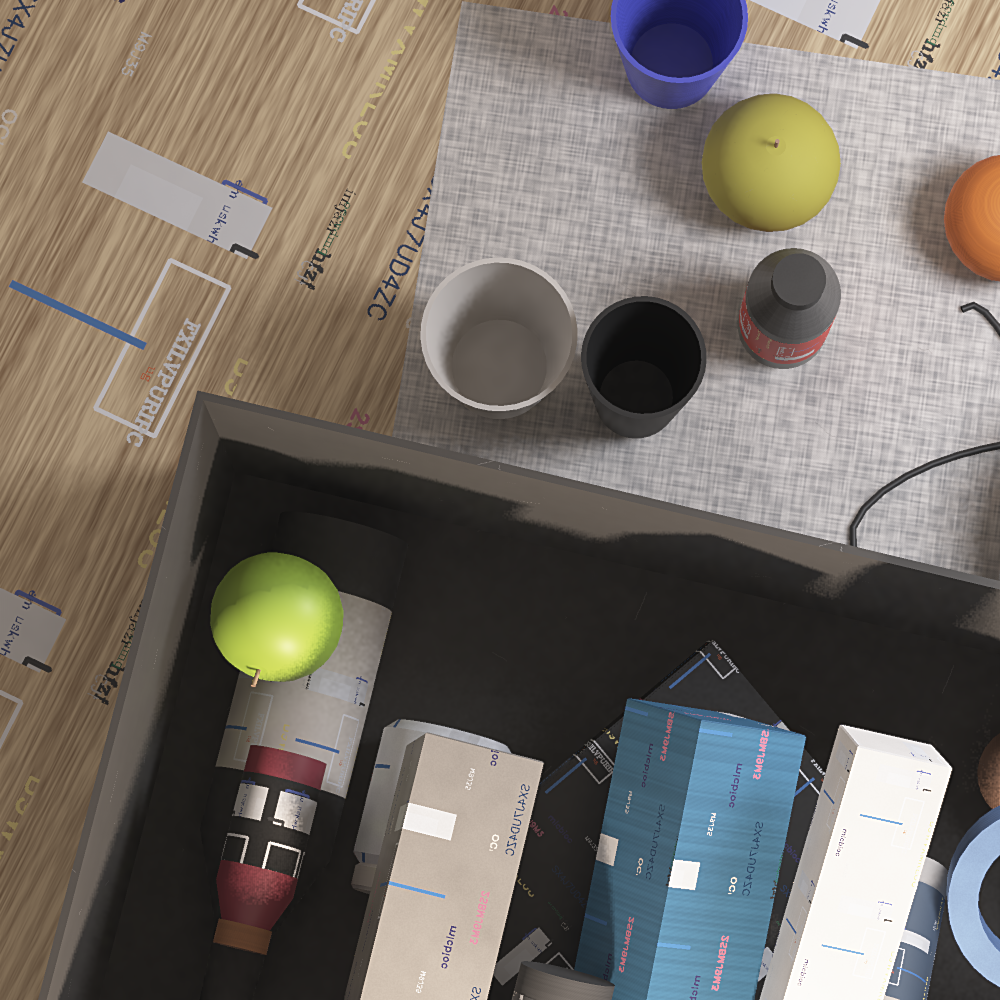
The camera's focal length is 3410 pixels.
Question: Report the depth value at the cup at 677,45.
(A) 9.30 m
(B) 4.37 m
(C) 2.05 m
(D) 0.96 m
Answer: C

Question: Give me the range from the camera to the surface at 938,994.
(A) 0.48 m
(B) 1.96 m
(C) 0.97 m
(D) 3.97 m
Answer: B

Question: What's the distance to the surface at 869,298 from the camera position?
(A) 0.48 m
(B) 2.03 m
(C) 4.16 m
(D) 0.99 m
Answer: B

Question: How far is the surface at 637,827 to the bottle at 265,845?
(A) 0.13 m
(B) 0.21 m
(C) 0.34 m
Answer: B

